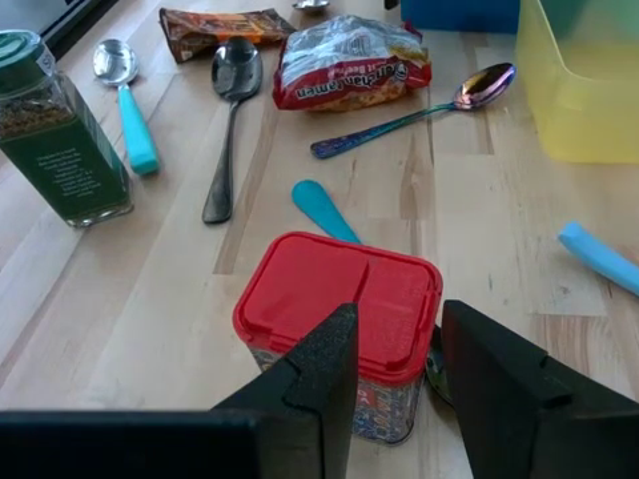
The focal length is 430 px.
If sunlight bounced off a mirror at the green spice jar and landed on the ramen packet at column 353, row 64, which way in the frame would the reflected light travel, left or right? right
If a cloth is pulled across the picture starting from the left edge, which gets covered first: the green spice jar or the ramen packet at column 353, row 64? the green spice jar
